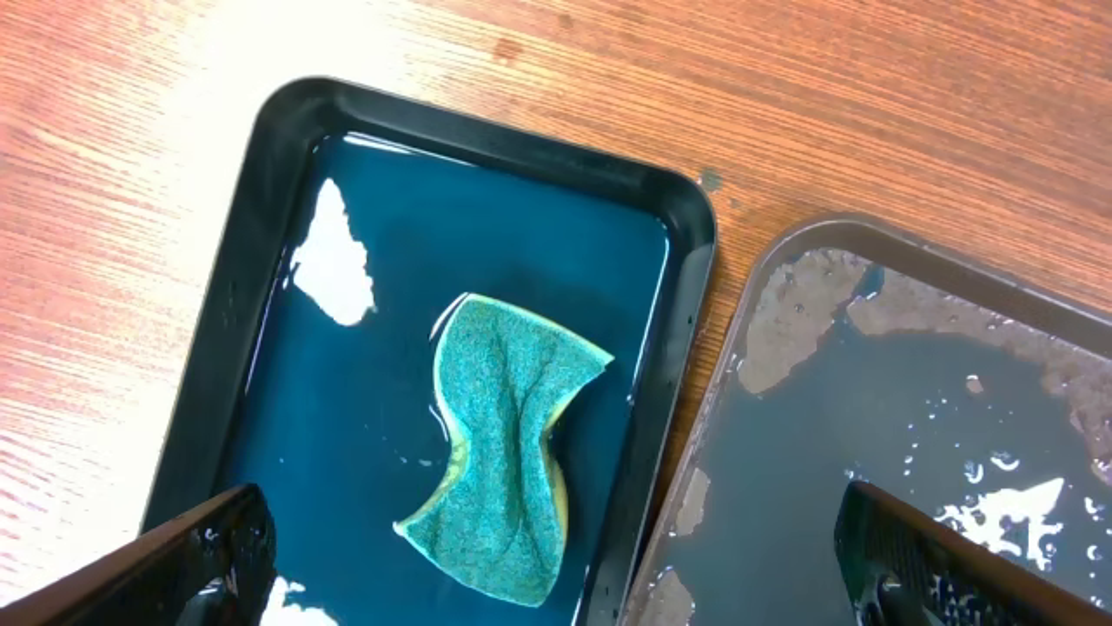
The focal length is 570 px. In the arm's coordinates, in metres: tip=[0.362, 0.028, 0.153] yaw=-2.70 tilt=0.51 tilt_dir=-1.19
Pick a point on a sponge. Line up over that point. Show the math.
Sponge: at (504, 442)
Spot straight below the gripper: (542, 414)
Error right in the image ≈ -0.014 m
Error up in the image ≈ -0.011 m
Image right, in the arm's axes = (cos(yaw), sin(yaw)) = (cos(-2.70), sin(-2.70)) = (-0.904, -0.427)
Image up, in the arm's axes = (-sin(yaw), cos(yaw)) = (0.427, -0.904)
Move = error right × image right + error up × image up = -0.014 × (-0.904, -0.427) + (-0.011) × (0.427, -0.904) = (0.008, 0.016) m
New position = tip + move = (0.362, 0.028) + (0.008, 0.016) = (0.370, 0.044) m
Length of the move = √(0.008² + 0.016²) = 0.018 m
Already lined up (within 0.02 m)? 0.018 < 0.02, so yes
